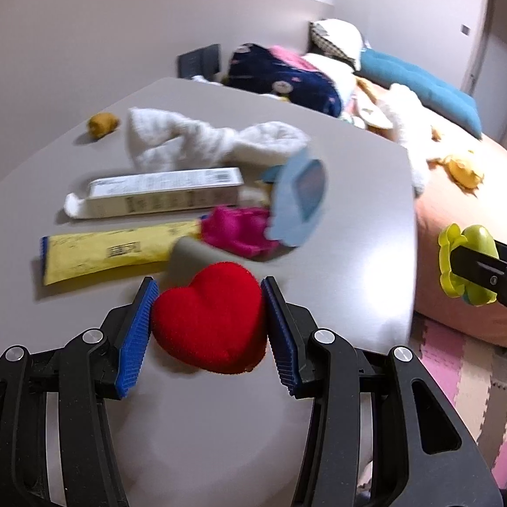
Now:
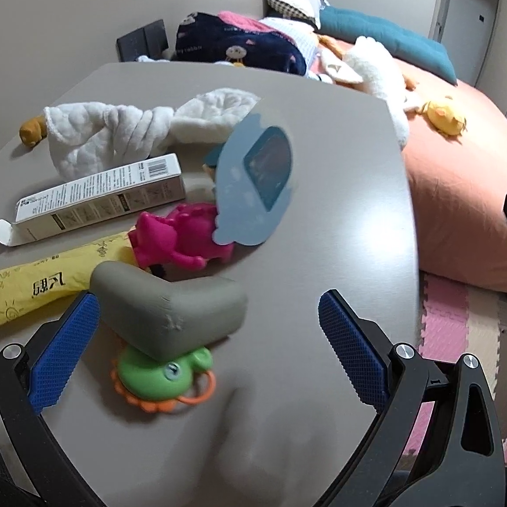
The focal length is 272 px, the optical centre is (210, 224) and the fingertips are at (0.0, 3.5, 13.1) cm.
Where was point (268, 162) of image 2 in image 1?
[308, 186]
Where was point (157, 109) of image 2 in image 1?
[225, 130]
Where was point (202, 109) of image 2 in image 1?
[258, 135]
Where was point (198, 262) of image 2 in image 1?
[250, 251]
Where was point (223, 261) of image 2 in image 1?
[267, 254]
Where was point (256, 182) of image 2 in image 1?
[300, 199]
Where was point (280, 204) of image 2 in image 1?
[313, 220]
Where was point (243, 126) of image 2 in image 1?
[294, 155]
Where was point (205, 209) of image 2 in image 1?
[261, 211]
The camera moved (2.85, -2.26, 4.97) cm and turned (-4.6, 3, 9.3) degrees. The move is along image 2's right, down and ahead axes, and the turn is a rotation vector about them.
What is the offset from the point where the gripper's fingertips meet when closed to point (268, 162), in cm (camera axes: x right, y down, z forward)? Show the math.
In image 1: (308, 186)
Lens distortion: too large to triangulate
Depth by eye ~ 17.5 cm
Right of the camera ~ 3.9 cm
Down from the camera ~ -4.2 cm
Offset = (right, down, depth) - fingertips = (3.9, -4.2, 17.5) - (0.0, 3.5, 13.1) = (3.9, -7.7, 4.4) cm
Would the fingertips close on that exact spot? no
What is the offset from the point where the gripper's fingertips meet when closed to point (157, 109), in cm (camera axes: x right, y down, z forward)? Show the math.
In image 1: (225, 130)
Lens distortion: too large to triangulate
Depth by eye ~ 21.2 cm
Right of the camera ~ -4.4 cm
Down from the camera ~ -9.7 cm
Offset = (right, down, depth) - fingertips = (-4.4, -9.7, 21.2) - (0.0, 3.5, 13.1) = (-4.4, -13.2, 8.1) cm
Would the fingertips close on that exact spot? no
